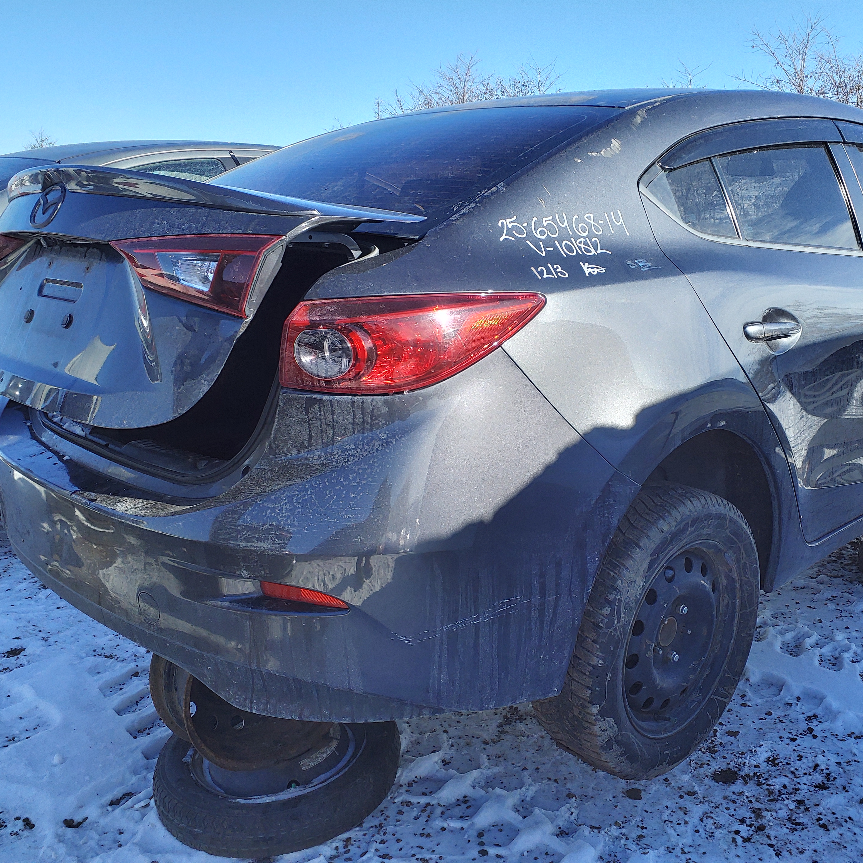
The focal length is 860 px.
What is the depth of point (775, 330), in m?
1.907
